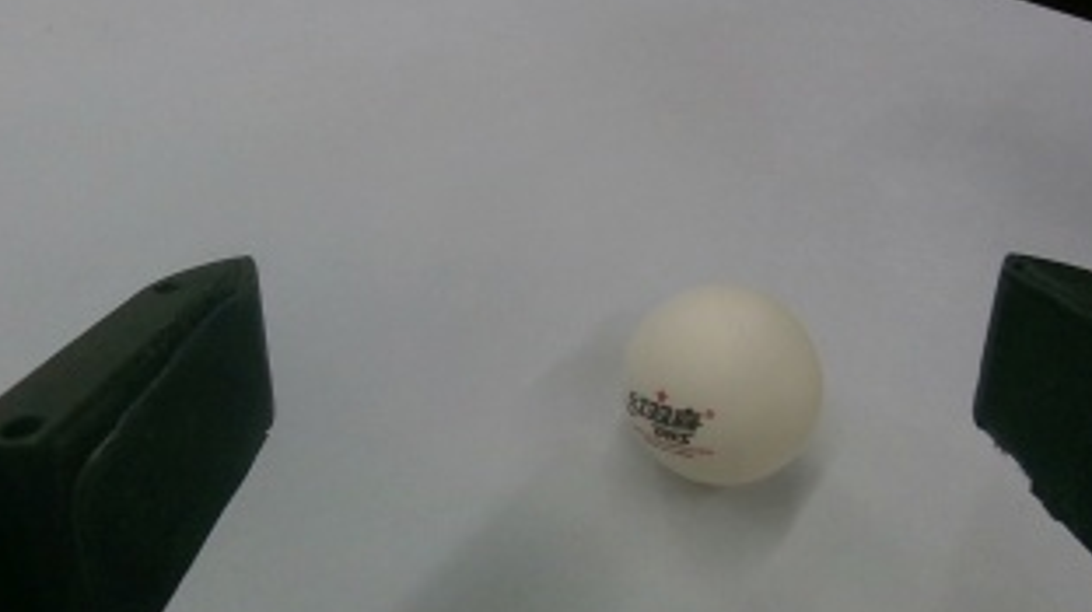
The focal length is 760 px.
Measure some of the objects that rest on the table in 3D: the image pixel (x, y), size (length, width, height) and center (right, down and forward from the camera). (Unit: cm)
1. white ping pong ball: [722, 382]; [3.6, 2.9, 3.8]; [3.3, 2.2, 15.4] cm

